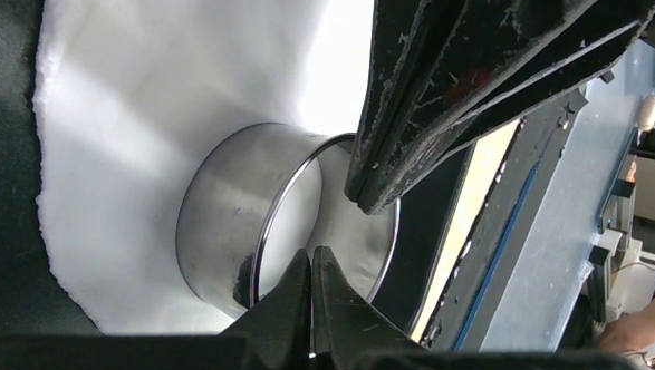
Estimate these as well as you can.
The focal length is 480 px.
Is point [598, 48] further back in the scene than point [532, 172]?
Nope.
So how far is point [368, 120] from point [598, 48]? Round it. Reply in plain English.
Around 2 inches.
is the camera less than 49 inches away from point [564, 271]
Yep.
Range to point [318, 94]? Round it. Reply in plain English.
Point [318, 94] sits about 7 inches away.
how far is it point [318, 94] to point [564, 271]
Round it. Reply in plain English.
Around 23 inches.
